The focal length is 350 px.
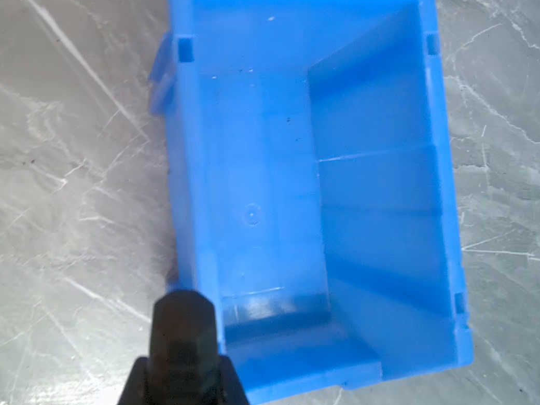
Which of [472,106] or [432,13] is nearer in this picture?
[432,13]

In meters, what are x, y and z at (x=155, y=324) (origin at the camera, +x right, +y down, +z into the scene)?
(-0.025, 0.025, 0.074)

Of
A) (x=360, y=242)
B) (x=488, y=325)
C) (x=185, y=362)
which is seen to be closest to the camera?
(x=185, y=362)

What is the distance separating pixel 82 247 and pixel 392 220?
0.712 ft

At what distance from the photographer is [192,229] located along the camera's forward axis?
0.169 metres

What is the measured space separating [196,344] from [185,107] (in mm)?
116

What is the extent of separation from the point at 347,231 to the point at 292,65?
13.2 centimetres

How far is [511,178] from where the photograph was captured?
41.7 cm

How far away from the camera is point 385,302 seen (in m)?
0.270

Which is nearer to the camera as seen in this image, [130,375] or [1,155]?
[130,375]

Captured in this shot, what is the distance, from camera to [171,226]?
26.7cm

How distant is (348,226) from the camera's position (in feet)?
0.964

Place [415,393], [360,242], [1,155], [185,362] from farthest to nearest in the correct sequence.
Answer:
[415,393], [360,242], [1,155], [185,362]

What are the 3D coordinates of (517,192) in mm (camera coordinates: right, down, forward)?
(239, -12, 420)

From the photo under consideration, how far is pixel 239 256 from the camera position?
0.289 metres

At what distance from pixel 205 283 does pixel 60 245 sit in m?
0.138

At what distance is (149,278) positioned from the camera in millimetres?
261

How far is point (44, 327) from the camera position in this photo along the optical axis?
22.9 cm

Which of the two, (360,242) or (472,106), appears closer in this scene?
(360,242)

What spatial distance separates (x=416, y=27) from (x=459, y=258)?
4.91 inches

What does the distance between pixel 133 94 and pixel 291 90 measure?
0.439 ft

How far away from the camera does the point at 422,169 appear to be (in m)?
0.229

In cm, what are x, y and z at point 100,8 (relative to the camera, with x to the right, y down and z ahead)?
(-12.9, -13.9, 23.7)
